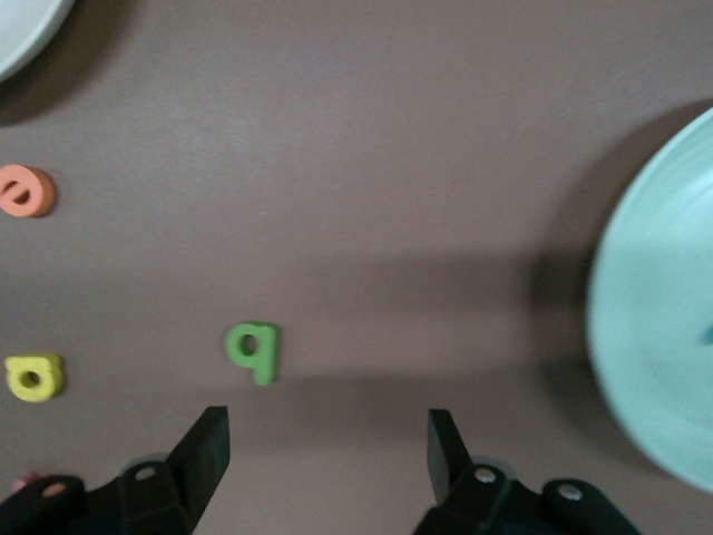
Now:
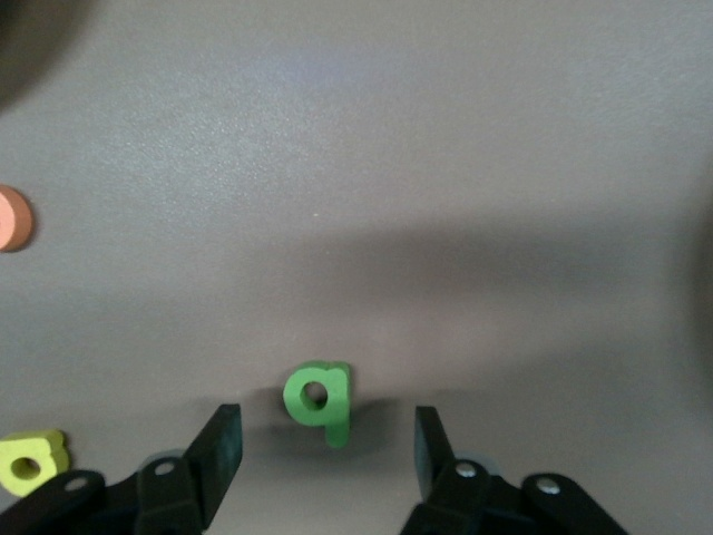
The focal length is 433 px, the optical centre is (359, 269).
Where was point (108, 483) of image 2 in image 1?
[90, 398]
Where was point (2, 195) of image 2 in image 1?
[35, 176]
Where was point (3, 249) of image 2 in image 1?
[31, 215]
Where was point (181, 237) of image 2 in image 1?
[162, 219]
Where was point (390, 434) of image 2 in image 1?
[304, 381]
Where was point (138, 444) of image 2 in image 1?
[116, 370]
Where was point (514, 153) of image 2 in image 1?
[408, 183]
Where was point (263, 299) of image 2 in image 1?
[219, 270]
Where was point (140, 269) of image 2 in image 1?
[131, 239]
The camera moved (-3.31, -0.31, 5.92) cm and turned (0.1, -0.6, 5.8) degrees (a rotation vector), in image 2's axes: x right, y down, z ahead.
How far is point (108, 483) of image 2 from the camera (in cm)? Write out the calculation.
Match in image 1: (90, 398)
Lens distortion: small
Corrected for the turn = (90, 398) rotated by (-0.1, 0.6, -5.8) degrees = (110, 424)
Disparity in y = 424 - 483 = -59 px
Pixels from centre = 424 - 269 = 155 px
Depth = (focal length · move down - pixels from centre · move ahead) / disparity = (433 · (-0.31) - 155 · 5.92) / (-59) = (-134.23 - 917.6) / (-59) = -1051.83 / (-59) = 17.8 cm
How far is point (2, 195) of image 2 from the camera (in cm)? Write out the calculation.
Match in image 1: (35, 176)
Lens distortion: small
Corrected for the turn = (35, 176) rotated by (-0.1, 0.6, -5.8) degrees = (35, 210)
Disparity in x = 35 - 2 = 33 px
Pixels from centre = 35 - 359 = -324 px
Depth = (focal length · move right - pixels from centre · move ahead) / disparity = (433 · (-3.31) - (-324) · 5.92) / 33 = (-1433.23 - (-1918.08)) / 33 = 484.85 / 33 = 14.7 cm
